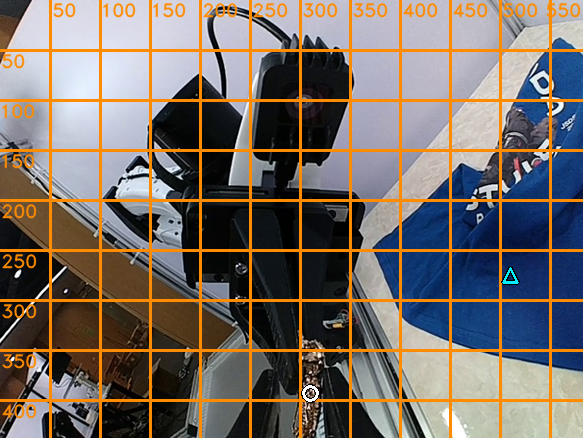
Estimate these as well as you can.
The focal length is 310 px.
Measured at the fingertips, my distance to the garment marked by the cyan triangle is 11.7 inches.
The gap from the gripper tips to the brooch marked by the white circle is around 0.3 inches.
